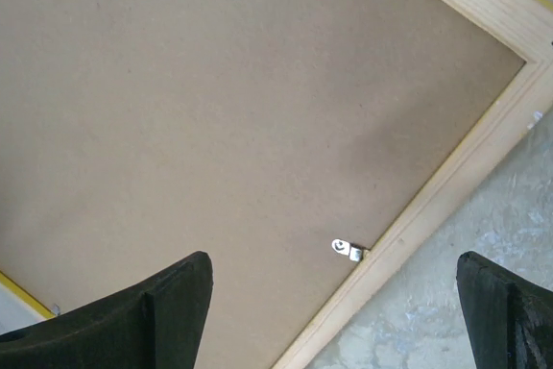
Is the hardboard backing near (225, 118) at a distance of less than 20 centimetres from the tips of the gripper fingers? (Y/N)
Y
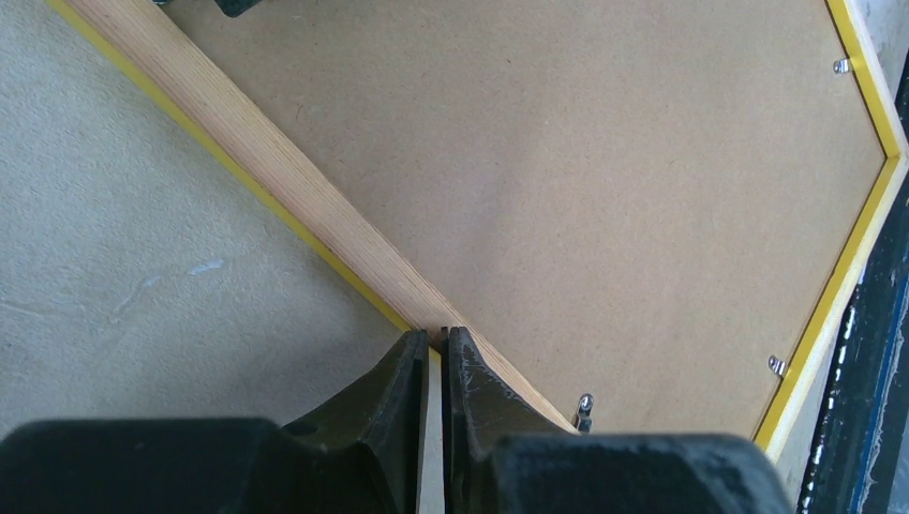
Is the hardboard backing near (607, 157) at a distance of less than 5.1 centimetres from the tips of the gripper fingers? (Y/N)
N
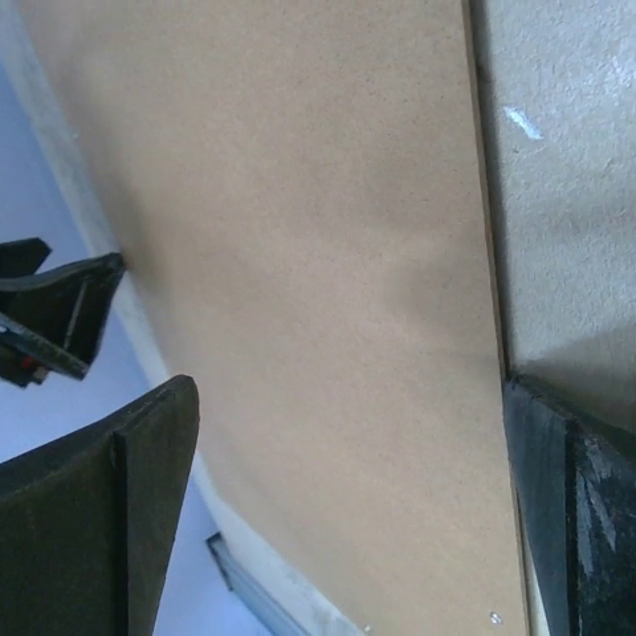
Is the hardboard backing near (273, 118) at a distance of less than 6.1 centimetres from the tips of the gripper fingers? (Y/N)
N
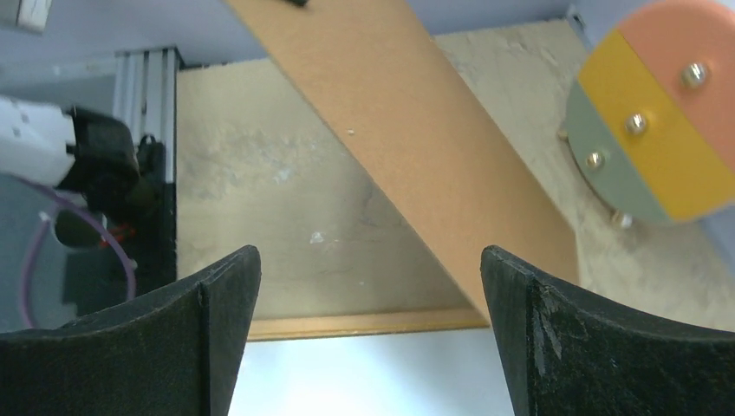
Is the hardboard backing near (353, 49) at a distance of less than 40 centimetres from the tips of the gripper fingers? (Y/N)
Y
